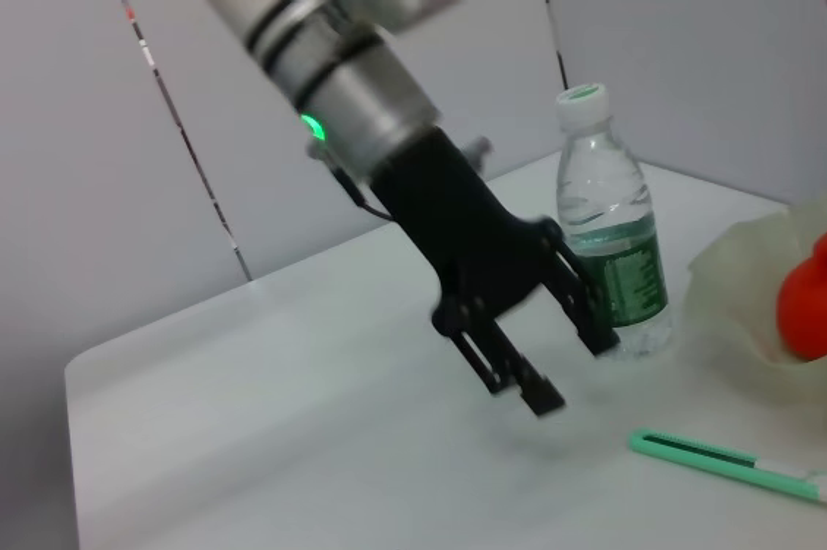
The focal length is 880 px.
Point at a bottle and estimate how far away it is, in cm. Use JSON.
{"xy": [603, 196], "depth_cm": 54.6}
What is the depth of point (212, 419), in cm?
68.4
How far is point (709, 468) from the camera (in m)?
0.48
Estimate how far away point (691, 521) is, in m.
0.46
